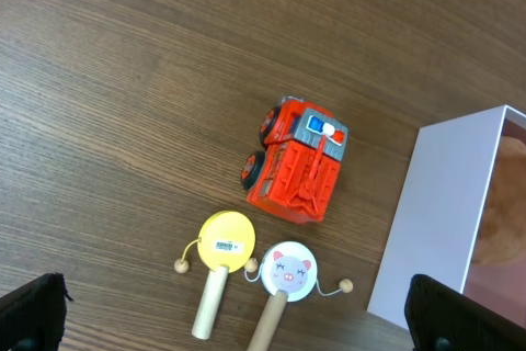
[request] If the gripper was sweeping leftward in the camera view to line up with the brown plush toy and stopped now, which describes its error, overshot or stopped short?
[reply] Overshot
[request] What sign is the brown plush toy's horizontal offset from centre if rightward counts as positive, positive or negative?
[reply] Positive
